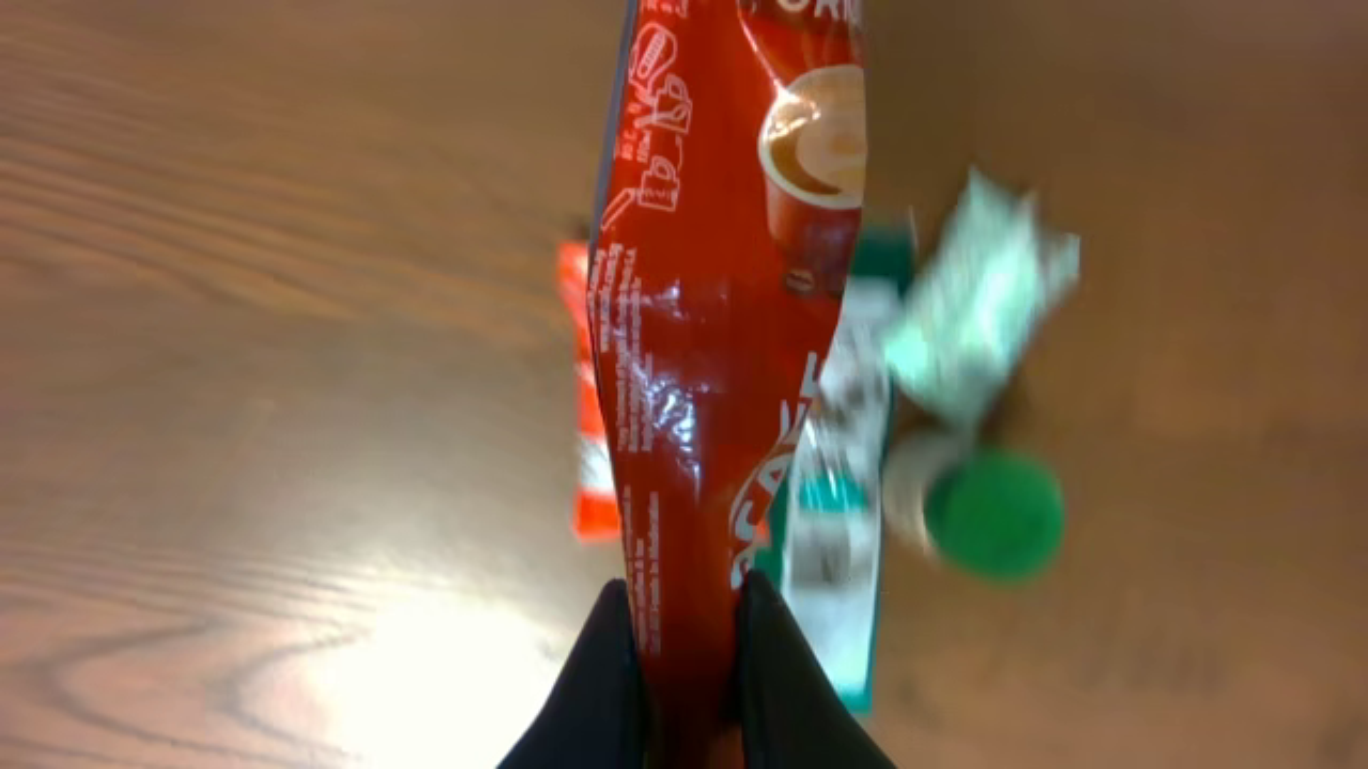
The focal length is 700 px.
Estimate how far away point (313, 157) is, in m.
0.381
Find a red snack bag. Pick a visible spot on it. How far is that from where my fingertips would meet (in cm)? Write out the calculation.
Where the fingertips would meet: pixel (676, 636), depth ≈ 9.5 cm
Red snack bag: pixel (734, 169), depth ≈ 6.8 cm
Forward = object depth - fingertip depth = 6.8 - 9.5 = -2.7 cm
Right of the fingertips ≈ 0.6 cm
Down from the fingertips ≈ -5.6 cm
Total distance = √(forward² + right² + down²) = √((-2.7)² + 0.6² + (-5.6)²) = 6.2 cm
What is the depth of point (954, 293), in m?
0.399
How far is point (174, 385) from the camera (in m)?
0.380
